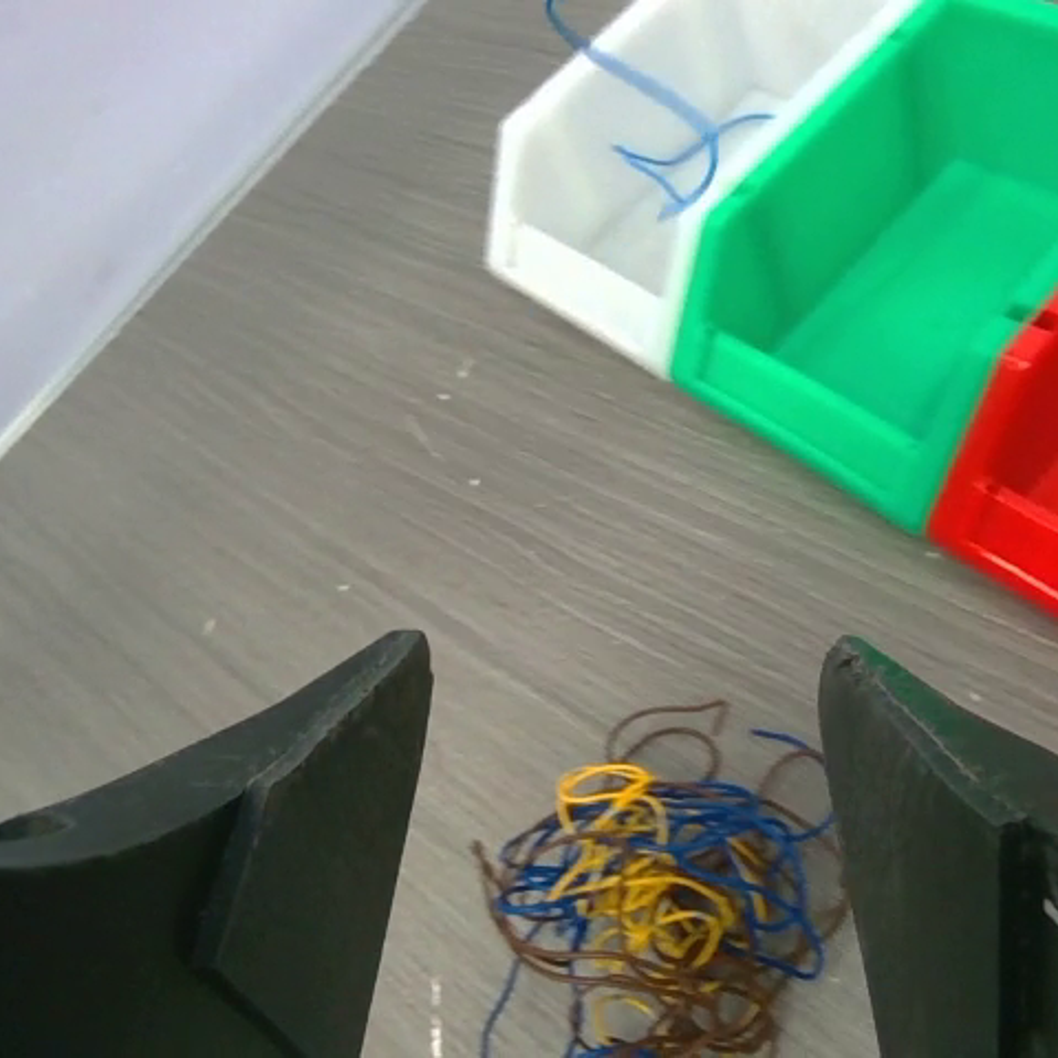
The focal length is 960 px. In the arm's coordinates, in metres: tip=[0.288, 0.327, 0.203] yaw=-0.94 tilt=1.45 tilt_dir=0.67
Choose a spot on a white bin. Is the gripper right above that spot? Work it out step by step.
White bin: pixel (754, 56)
Spot straight below the gripper: (798, 890)
Offset right in the image ≈ 0.020 m, ignoring height (the point only appears left of the landing spot because of the viewpoint)
Offset up in the image ≈ 0.384 m
Image right, in the arm's axes = (cos(yaw), sin(yaw)) = (cos(-0.94), sin(-0.94)) = (0.590, -0.808)
Image up, in the arm's axes = (-sin(yaw), cos(yaw)) = (0.808, 0.590)
Move = offset right · image right + offset up · image up = 0.020 · (0.590, -0.808) + 0.384 · (0.808, 0.590) = (0.322, 0.210) m
Target = tip + move = (0.288, 0.327) + (0.322, 0.210) = (0.610, 0.537) m
Distance to move = √(0.322² + 0.210²) = 0.384 m
Lined up (within 0.02 m)? 0.384 ≥ 0.02, so no
